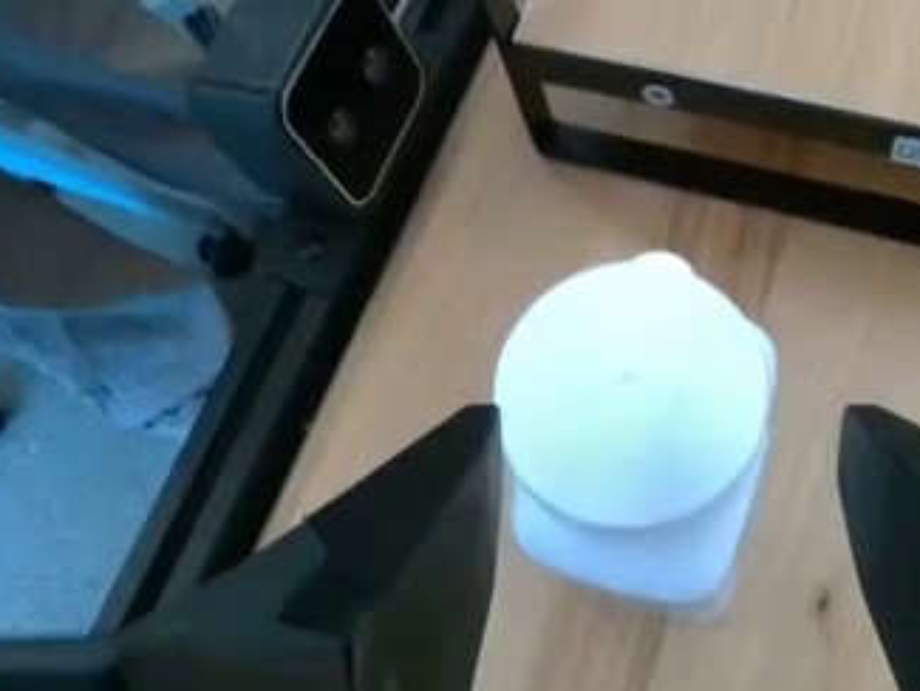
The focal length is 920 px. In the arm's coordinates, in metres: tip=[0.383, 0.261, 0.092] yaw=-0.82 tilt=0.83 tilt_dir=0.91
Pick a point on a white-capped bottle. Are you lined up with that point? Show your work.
White-capped bottle: at (632, 409)
Spot straight below the gripper: (695, 482)
Offset right in the image ≈ -0.007 m
Offset up in the image ≈ 0.010 m
Image right, in the arm's axes = (cos(yaw), sin(yaw)) = (cos(-0.82), sin(-0.82)) = (0.682, -0.731)
Image up, in the arm's axes = (-sin(yaw), cos(yaw)) = (0.731, 0.682)
Move = offset right · image right + offset up · image up = -0.007 · (0.682, -0.731) + 0.010 · (0.731, 0.682) = (0.003, 0.012) m
Goal = tip + move = (0.383, 0.261) + (0.003, 0.012) = (0.386, 0.273) m
Distance to move = √(0.003² + 0.012²) = 0.012 m
Lined up (within 0.02 m)? 0.012 < 0.02, so yes
